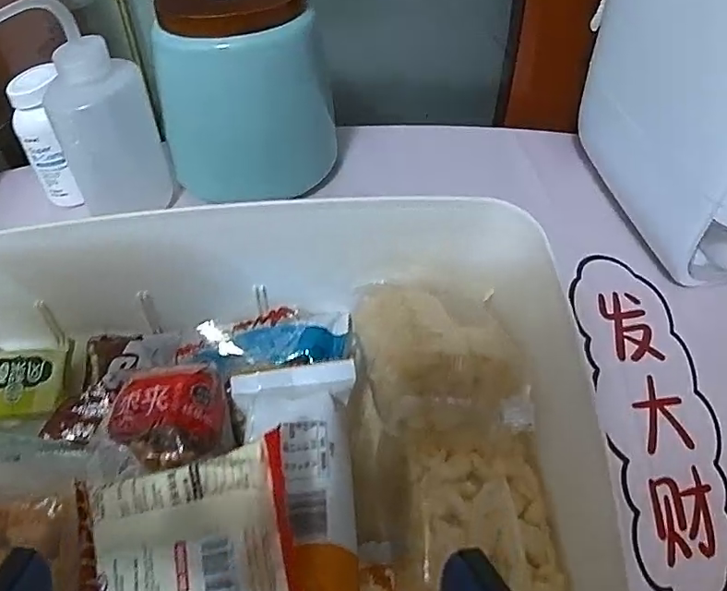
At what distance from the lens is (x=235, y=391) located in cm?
22.9

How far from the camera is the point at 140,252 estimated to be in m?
0.250

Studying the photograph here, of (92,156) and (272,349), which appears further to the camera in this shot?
(92,156)

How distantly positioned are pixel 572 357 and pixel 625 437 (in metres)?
0.107

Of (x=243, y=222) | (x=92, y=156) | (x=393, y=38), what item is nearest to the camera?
(x=243, y=222)

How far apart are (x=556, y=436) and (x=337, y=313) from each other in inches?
5.15

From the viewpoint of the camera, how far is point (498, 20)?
0.415 metres

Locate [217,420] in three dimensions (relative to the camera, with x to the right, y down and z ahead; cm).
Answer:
(-5.8, 4.9, 21.4)

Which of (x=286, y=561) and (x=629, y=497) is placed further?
(x=629, y=497)

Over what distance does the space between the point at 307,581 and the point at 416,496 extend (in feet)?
0.183

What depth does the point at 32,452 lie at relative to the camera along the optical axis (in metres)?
0.227

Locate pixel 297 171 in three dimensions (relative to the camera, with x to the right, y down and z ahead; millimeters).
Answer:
(-39, -79, 352)

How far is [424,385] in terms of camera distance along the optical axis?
0.218 m

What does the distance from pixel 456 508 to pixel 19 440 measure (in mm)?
209

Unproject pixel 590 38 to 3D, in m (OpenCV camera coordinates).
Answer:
(0.192, -0.212, 0.400)

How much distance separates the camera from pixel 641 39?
29.2 cm

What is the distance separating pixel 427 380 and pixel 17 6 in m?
0.261

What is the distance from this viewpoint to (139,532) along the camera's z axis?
0.162 m

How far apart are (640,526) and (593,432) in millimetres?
110

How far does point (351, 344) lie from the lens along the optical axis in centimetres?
28.5

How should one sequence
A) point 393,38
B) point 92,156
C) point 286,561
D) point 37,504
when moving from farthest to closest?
point 393,38 → point 92,156 → point 37,504 → point 286,561

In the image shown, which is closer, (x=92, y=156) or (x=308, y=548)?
(x=308, y=548)

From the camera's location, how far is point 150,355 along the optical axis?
26.9 centimetres
